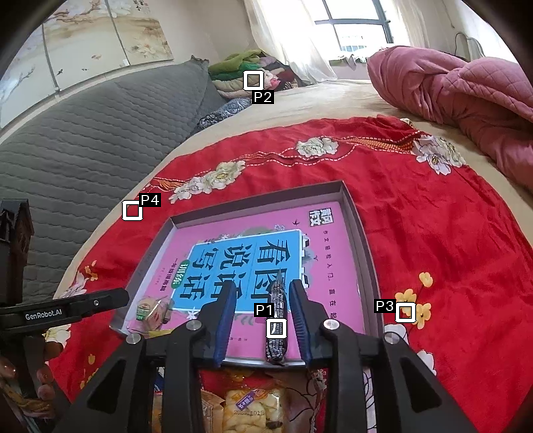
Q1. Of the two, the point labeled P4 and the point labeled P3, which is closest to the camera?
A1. The point labeled P3.

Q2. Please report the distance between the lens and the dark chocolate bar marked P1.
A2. 14.3 centimeters.

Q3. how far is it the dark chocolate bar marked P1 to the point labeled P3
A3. 11.7 centimeters.

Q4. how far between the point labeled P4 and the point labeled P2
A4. 158.3 centimeters.

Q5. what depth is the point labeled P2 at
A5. 141.3 centimeters.

